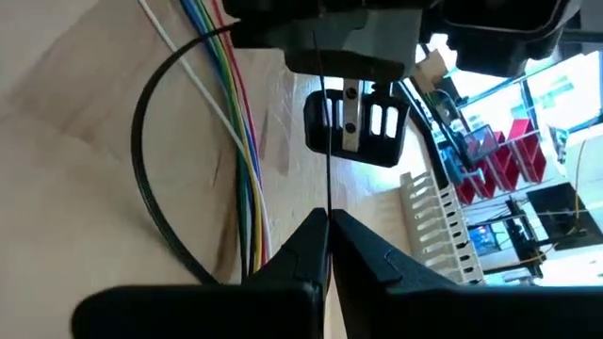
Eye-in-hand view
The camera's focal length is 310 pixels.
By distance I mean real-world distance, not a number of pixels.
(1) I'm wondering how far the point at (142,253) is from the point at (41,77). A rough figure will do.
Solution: The distance from the point at (41,77) to the point at (142,253) is 7 centimeters.
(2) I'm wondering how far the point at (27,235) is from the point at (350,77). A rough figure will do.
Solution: The distance from the point at (350,77) to the point at (27,235) is 13 centimeters.
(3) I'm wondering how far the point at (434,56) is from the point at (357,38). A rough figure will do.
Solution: The distance from the point at (357,38) to the point at (434,56) is 242 centimeters.
